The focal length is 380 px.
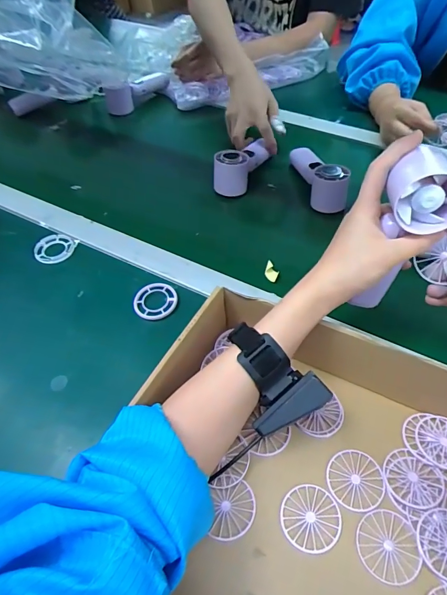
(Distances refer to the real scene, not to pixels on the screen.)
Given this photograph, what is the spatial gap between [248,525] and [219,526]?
24mm

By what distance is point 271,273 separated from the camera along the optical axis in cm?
50.4

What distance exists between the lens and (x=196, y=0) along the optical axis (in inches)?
30.27

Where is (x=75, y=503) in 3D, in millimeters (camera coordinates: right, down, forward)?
(-83, 116, 218)

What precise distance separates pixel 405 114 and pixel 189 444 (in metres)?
0.639

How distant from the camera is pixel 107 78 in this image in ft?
2.505

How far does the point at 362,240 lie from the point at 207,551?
0.935ft

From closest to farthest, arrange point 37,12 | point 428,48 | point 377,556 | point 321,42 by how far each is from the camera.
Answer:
point 37,12 < point 377,556 < point 428,48 < point 321,42

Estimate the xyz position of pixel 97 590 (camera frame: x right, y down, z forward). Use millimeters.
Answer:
(-62, 146, 193)

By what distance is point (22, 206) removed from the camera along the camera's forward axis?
62.4 centimetres

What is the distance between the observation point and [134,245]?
0.553m

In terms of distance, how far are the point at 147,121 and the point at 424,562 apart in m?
0.879

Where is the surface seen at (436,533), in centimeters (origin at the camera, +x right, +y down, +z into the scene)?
(17.5, 19.3, 30.6)

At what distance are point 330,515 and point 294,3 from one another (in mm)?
1134

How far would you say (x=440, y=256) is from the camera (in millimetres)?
332

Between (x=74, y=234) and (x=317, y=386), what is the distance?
435 millimetres

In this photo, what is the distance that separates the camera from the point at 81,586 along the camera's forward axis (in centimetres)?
19.3

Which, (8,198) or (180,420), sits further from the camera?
(8,198)

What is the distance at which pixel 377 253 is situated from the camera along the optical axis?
0.316 metres

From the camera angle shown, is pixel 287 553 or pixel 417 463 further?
pixel 417 463

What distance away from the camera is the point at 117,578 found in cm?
19.8

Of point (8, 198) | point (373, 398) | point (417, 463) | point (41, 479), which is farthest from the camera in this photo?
point (8, 198)
